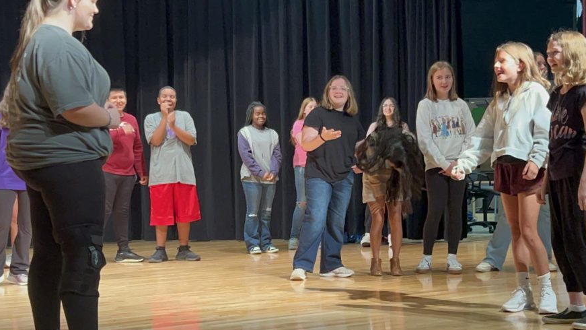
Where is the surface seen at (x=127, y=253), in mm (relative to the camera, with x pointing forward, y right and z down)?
(7863, -1407, 753)

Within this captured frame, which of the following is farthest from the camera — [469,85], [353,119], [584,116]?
[469,85]

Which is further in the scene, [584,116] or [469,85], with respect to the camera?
[469,85]

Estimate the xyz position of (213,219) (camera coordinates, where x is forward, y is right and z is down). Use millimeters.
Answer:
(10425, -896, 620)

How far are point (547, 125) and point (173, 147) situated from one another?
4.41 metres

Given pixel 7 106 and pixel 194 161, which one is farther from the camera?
pixel 194 161

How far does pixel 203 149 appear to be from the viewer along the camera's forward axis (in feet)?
34.4

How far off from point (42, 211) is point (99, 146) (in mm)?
324

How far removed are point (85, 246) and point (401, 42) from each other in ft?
24.2

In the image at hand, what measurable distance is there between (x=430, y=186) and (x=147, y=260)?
9.16 feet

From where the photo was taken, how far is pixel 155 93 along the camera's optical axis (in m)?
10.5

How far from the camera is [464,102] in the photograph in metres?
6.45

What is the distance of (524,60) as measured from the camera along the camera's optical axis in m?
4.26

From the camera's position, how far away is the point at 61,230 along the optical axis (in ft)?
10.2

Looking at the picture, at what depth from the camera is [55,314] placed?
344 centimetres

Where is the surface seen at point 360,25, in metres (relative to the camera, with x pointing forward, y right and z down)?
(10.17, 0.75, -1.53)

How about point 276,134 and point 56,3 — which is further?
point 276,134

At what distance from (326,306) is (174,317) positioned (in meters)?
0.80

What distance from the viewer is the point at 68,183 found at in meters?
3.07

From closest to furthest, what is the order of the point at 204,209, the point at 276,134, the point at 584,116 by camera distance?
the point at 584,116
the point at 276,134
the point at 204,209

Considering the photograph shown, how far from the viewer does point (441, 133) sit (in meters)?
6.35

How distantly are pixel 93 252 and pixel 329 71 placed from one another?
730cm

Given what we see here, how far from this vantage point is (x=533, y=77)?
4.28 m
